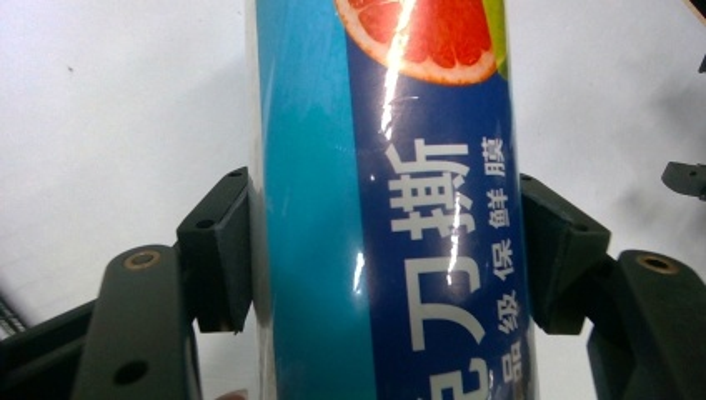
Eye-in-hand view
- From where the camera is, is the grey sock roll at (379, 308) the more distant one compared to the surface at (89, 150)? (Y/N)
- No grey sock roll in view, so I can't say.
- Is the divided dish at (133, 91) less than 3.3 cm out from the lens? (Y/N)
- This image doesn't seem to have a divided dish in it.
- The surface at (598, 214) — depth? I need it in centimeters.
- The depth is 23 cm.
